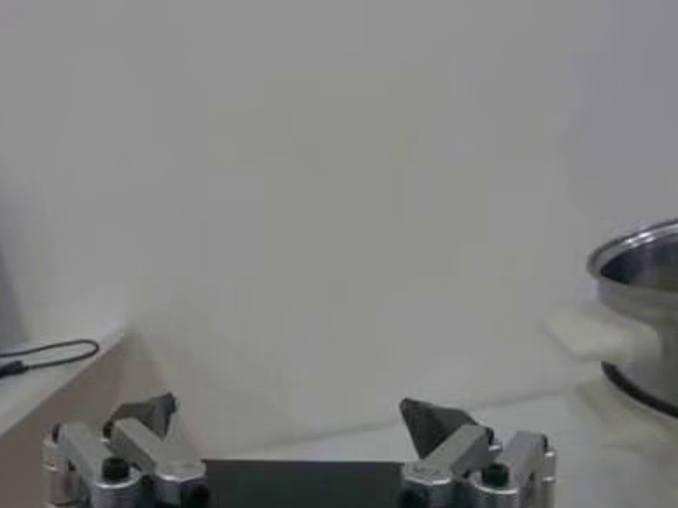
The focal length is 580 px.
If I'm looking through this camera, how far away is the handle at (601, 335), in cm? 34.9 centimeters
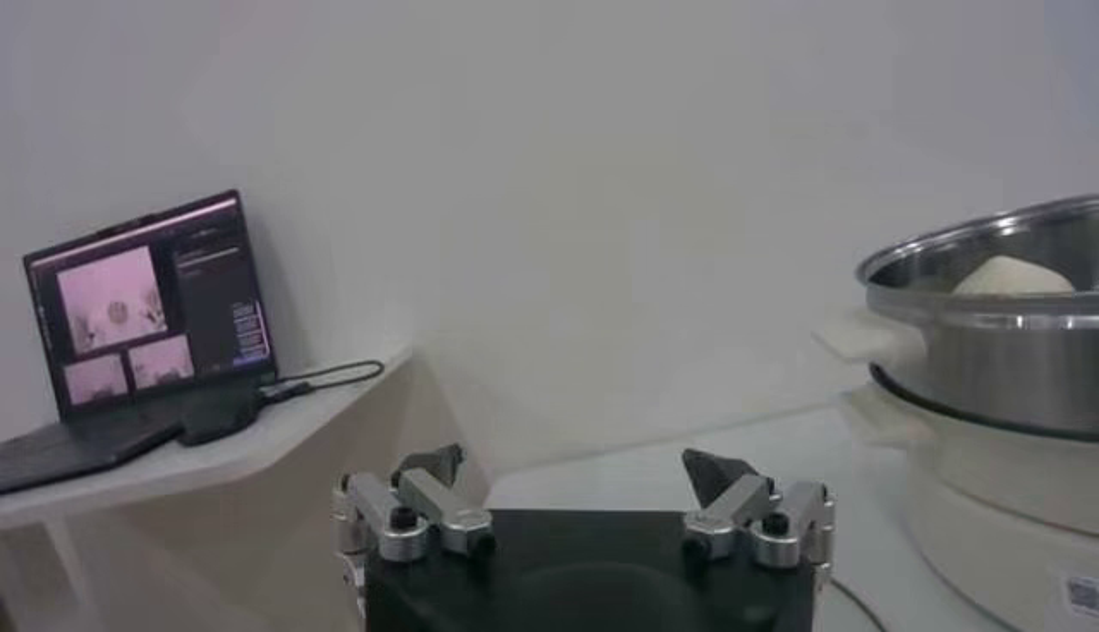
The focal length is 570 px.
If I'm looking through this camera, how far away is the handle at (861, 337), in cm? 36.0 centimeters
